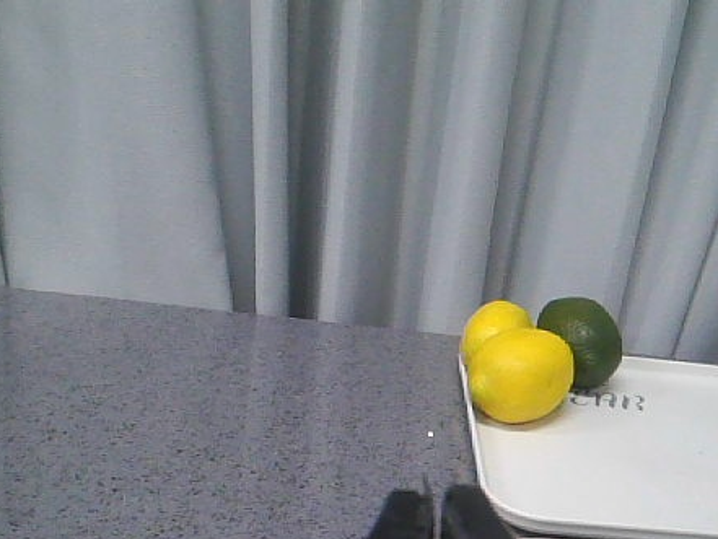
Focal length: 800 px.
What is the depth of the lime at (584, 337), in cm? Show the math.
Physical size ≈ 7.2 cm
Edges: (561, 298), (608, 376)
Apparent size = sqrt((608 - 561)^2 + (376 - 298)^2) = 91 px
Distance = focal length * physical size / apparent size = 800 * 7.2 / 91 = 63.3 cm
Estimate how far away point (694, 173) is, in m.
0.680
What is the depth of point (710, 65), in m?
0.656
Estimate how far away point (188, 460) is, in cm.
46.8
